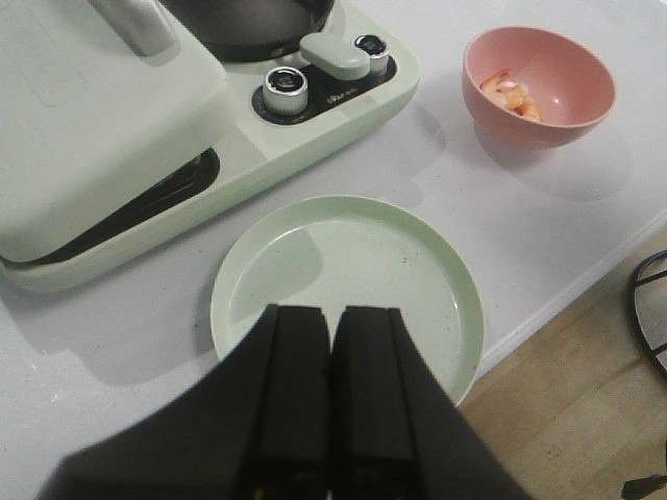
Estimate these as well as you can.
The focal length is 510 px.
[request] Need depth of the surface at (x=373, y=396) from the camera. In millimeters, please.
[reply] Approx. 83 mm.
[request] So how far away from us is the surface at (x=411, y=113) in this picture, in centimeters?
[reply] Approx. 49.5 cm.
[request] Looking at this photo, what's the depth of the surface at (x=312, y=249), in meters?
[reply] Approx. 0.386 m.
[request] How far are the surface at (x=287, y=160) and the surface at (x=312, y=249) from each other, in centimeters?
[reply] Approx. 6.9 cm.
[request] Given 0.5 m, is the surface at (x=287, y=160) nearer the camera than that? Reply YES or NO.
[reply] YES.
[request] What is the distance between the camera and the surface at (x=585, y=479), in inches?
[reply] Approx. 41.7 in.
